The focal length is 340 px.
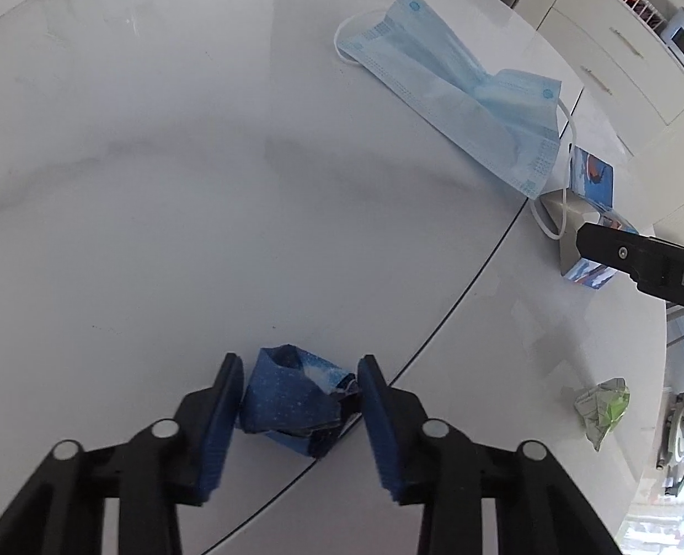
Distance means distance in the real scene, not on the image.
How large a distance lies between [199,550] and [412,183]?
0.201m

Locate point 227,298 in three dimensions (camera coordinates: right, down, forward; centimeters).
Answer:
(-4.6, 0.9, 13.2)

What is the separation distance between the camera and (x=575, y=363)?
0.163 m

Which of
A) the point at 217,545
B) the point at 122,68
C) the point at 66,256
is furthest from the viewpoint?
the point at 122,68

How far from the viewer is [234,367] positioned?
0.103 metres

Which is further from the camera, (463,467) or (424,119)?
(424,119)

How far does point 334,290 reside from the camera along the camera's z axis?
0.472 ft

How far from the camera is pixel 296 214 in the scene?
15.2 cm

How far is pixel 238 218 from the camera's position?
0.476 ft

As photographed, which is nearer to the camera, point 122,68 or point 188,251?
point 188,251

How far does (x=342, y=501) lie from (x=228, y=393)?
7.0 cm

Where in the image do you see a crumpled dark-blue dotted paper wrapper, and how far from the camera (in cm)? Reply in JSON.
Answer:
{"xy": [297, 404], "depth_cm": 9.7}

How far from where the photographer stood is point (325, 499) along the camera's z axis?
0.114m

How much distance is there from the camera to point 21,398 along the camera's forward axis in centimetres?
9.3

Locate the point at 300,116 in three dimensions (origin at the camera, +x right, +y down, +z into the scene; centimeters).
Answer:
(-2.1, -9.0, 17.4)

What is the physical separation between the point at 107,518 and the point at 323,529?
0.301 feet

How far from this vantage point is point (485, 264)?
0.168 meters

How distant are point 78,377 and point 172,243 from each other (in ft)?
0.240
